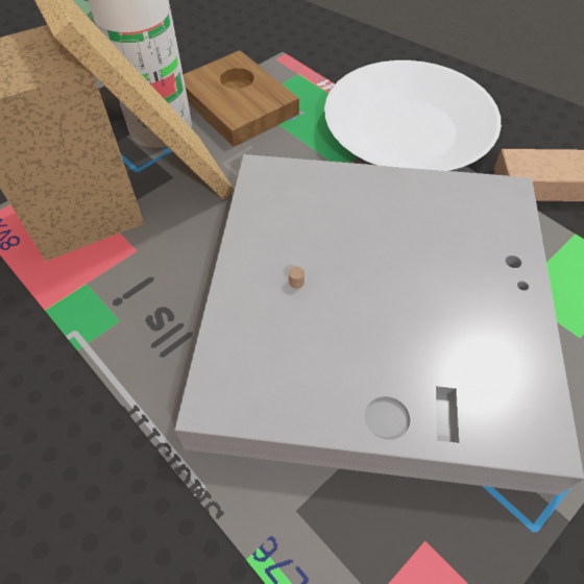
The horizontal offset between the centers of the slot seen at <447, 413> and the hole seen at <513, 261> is 116 millimetres.
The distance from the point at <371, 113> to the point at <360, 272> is 194 millimetres.
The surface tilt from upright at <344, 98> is 58°.
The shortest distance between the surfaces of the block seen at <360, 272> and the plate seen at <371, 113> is 7 millimetres.
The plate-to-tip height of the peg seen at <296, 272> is 10 millimetres.
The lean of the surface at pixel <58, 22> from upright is 64°.
